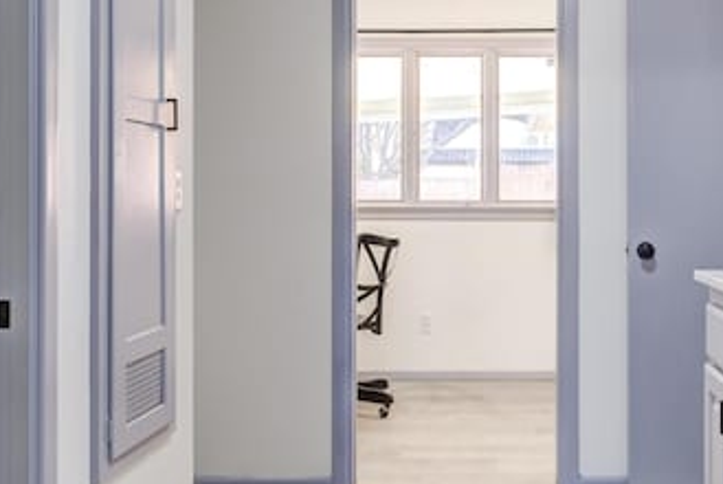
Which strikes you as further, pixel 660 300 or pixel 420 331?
pixel 420 331

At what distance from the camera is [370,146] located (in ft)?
19.7

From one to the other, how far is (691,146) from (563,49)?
24.8 inches

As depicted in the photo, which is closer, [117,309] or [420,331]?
[117,309]

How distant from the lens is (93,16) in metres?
2.15

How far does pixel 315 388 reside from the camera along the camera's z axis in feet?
12.4

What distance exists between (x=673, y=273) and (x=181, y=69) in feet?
6.42

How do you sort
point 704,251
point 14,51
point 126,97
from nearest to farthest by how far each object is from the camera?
point 14,51 < point 126,97 < point 704,251

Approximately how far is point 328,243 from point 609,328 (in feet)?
3.83

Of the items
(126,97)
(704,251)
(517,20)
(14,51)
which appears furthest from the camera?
(517,20)

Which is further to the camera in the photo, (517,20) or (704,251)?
(517,20)

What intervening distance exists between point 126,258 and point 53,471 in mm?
528

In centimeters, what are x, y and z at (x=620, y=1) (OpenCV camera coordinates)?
(102, -95, 353)

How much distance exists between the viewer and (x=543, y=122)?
5868mm

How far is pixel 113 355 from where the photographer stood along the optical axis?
89.3 inches

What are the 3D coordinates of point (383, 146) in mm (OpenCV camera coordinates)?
(147, -619, 5987)

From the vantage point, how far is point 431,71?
5917 millimetres

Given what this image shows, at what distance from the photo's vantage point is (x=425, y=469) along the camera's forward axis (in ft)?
13.2

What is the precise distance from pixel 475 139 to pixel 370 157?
690 mm

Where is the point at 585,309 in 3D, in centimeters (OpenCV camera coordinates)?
(89, 27, 361)

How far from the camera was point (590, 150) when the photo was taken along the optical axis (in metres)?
3.58

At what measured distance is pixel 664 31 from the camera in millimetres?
3381

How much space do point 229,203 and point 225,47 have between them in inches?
24.6
